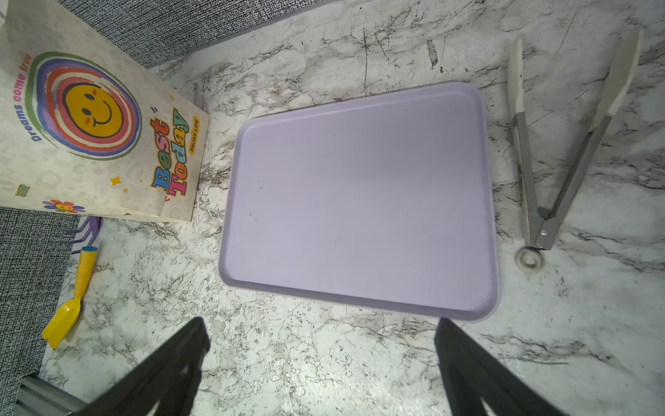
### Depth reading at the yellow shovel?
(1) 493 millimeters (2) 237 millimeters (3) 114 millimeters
1

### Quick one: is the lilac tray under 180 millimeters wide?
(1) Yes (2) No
2

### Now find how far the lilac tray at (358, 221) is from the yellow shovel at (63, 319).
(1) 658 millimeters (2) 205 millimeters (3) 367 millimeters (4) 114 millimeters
1

